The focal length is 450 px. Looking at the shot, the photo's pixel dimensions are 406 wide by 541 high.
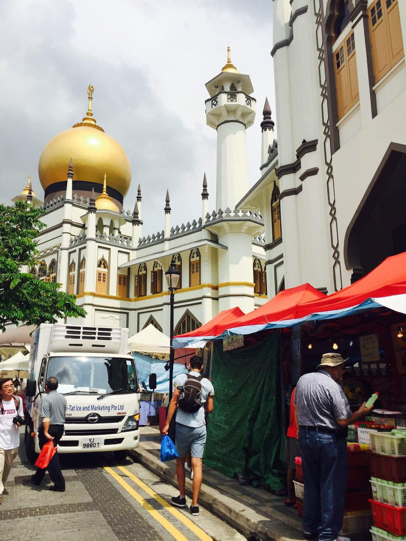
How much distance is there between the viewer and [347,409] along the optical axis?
4.33 meters

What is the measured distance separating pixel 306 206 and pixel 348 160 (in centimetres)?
162

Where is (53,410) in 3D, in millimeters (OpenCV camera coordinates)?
(-2275, 2139, 6852)

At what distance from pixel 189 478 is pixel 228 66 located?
27.7 metres

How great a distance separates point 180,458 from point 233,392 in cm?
208

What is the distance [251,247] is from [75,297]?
11178 mm

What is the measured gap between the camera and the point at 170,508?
579 centimetres

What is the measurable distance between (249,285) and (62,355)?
18104 millimetres

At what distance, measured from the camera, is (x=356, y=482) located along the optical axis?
472 centimetres

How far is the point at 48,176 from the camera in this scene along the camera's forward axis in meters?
37.9

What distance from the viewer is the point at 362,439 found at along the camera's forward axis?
4922mm

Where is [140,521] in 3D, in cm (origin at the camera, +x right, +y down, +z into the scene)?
(-73, 294, 527)

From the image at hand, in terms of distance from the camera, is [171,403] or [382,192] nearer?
[171,403]

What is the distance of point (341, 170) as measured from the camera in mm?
9594

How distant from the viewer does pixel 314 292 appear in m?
7.69

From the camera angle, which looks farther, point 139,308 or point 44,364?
point 139,308

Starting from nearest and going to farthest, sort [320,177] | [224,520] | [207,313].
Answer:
[224,520] < [320,177] < [207,313]

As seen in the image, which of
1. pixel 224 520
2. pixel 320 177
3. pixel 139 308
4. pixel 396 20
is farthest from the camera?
pixel 139 308

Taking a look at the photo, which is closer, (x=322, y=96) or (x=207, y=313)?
(x=322, y=96)

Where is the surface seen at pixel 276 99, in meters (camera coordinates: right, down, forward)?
(2.08, -4.81, 12.63)

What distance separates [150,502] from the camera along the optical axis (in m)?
6.07

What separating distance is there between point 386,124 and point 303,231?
3.55 metres

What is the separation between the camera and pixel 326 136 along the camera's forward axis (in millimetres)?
10391
